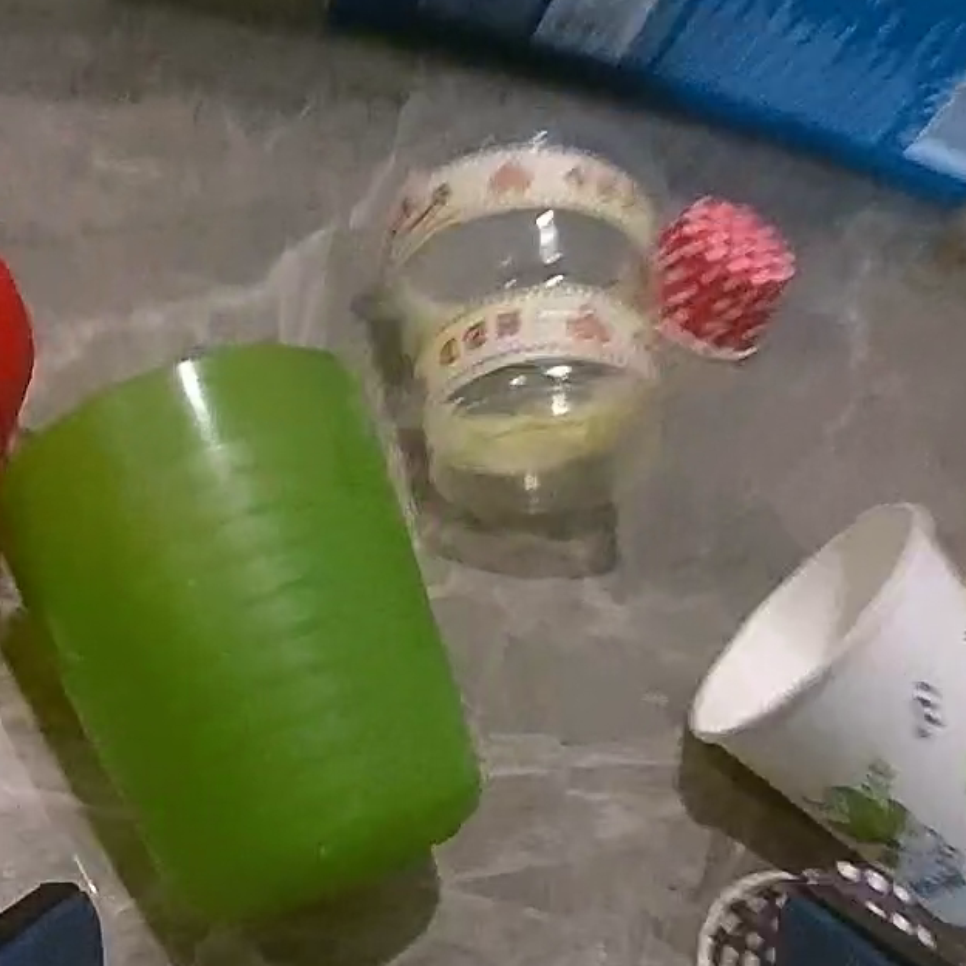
**Question:** Which side of the green plastic cup seen at [207, 538] would I tap, left or right as seen in the image, to move it farther from the white paper cup seen at [869, 693]?
**Answer:** right

**Question:** In a NumPy image array indexed as img[row, col] with row 0 at the top, is the row index of the green plastic cup seen at [207, 538] smaller than that of the white paper cup seen at [869, 693]?
**Answer:** yes

**Question:** If the camera panned right, would the green plastic cup seen at [207, 538]'s distance from the centre of the view grow?
**Answer:** yes

